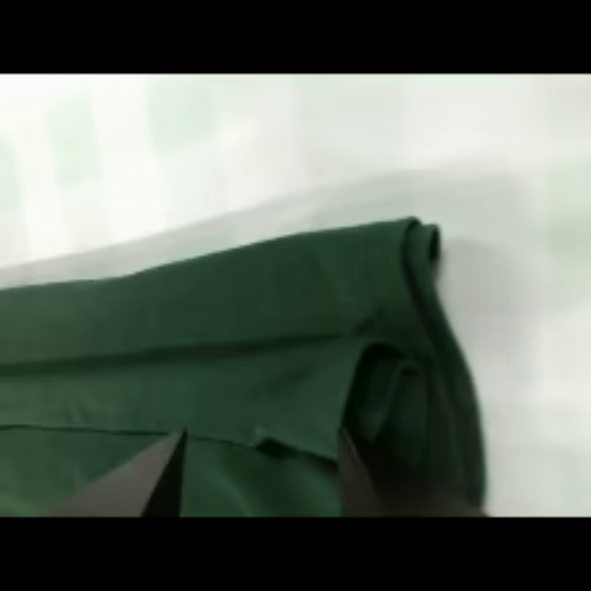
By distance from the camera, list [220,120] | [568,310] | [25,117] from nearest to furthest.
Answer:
[568,310], [220,120], [25,117]

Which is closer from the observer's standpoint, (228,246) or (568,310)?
(568,310)

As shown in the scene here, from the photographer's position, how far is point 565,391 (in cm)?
17.4

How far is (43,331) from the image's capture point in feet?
1.040

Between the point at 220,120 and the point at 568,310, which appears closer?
the point at 568,310

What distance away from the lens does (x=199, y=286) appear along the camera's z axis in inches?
9.53

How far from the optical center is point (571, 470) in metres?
0.177

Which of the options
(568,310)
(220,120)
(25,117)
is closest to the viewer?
(568,310)

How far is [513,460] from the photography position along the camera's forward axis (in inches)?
7.39

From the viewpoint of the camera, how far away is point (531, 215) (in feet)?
0.560

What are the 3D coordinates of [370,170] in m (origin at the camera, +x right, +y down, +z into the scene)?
(0.038, -0.052, 0.200)

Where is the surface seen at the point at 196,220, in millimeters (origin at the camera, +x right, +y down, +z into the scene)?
(-25, -46, 257)

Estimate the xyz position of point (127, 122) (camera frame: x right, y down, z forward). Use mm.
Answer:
(-58, -93, 274)

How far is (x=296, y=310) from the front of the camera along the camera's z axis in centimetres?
21.5

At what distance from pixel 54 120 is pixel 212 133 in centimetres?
11.3

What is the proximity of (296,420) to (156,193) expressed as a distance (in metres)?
0.123

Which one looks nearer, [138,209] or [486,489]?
[486,489]

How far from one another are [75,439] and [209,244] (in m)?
0.140

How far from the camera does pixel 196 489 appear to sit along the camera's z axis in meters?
0.254

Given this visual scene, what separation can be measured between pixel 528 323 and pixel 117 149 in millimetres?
196

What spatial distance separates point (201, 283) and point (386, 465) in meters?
0.112

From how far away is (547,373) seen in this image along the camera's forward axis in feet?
0.579

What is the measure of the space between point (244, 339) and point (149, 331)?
52 millimetres
